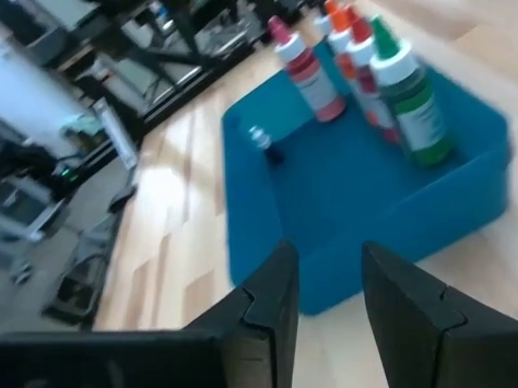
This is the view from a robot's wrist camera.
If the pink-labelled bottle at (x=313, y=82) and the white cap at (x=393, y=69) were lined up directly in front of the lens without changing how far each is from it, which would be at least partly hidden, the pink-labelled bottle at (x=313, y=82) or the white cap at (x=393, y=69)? the pink-labelled bottle
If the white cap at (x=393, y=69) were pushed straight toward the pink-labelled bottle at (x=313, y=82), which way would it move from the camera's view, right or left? left
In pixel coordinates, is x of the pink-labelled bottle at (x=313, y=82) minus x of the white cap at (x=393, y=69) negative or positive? negative
